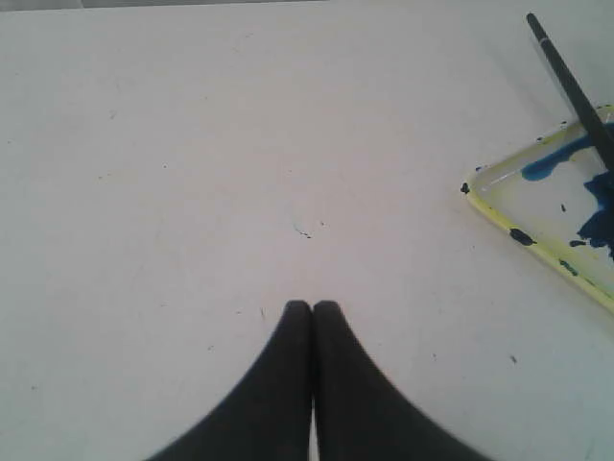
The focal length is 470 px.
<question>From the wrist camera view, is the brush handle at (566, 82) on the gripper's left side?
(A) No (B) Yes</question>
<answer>(A) No</answer>
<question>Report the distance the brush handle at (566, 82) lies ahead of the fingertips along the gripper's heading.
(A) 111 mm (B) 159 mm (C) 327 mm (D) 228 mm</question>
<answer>(C) 327 mm</answer>
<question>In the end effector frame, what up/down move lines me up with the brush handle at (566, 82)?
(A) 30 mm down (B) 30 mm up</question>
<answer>(B) 30 mm up</answer>
